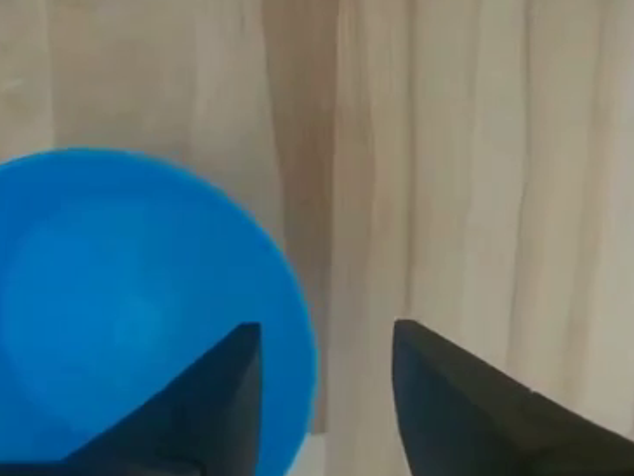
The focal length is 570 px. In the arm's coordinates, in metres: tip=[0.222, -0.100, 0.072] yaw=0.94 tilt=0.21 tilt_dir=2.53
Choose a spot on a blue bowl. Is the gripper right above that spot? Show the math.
Blue bowl: pixel (84, 268)
Spot straight below the gripper: (311, 267)
Error right in the image ≈ -0.077 m
Error up in the image ≈ 0.000 m
Image right, in the arm's axes = (cos(yaw), sin(yaw)) = (cos(0.94), sin(0.94)) = (0.590, 0.808)
Image up, in the arm's axes = (-sin(yaw), cos(yaw)) = (-0.808, 0.590)
Move = error right · image right + error up · image up = -0.077 · (0.590, 0.808) + 0.000 · (-0.808, 0.590) = (-0.045, -0.062) m
Target = tip + move = (0.222, -0.100) + (-0.045, -0.062) = (0.177, -0.162) m
Length of the move = √((-0.045)² + (-0.062)²) = 0.077 m
Lined up (within 0.02 m)? 0.077 ≥ 0.02, so no
